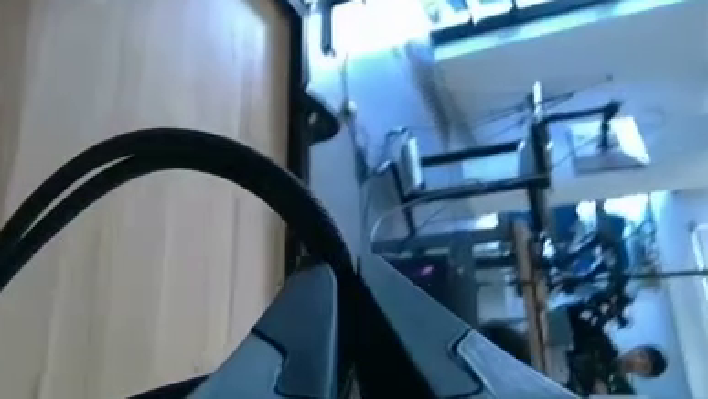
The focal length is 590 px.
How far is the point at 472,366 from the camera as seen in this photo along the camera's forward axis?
67 mm

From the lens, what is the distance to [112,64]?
0.39 m

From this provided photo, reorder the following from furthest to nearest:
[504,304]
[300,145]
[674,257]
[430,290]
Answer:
1. [674,257]
2. [504,304]
3. [430,290]
4. [300,145]

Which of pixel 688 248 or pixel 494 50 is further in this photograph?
pixel 494 50

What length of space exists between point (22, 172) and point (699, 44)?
18.576 ft

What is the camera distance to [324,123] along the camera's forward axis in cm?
69.0

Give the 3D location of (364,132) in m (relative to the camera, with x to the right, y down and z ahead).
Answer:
(0.057, -0.410, 3.625)

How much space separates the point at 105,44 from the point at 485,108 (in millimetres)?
5555

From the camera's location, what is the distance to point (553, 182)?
3.52 metres

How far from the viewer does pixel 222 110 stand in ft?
1.71

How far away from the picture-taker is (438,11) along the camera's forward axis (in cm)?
538.9

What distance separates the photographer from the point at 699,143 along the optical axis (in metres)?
5.13

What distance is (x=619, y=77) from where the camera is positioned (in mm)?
5354

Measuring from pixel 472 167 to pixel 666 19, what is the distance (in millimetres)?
2093

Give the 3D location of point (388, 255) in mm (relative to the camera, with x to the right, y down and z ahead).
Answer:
(183, 307, 3357)

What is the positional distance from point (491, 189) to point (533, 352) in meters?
1.01

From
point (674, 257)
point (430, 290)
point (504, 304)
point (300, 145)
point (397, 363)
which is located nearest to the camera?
point (397, 363)

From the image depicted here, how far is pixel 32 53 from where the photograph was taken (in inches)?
12.90

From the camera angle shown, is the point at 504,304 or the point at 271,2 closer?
the point at 271,2

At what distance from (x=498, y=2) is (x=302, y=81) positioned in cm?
505.1

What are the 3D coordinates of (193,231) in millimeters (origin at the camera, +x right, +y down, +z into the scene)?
(-127, 25, 456)

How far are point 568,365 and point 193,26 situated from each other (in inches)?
120.85

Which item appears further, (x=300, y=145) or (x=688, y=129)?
(x=688, y=129)
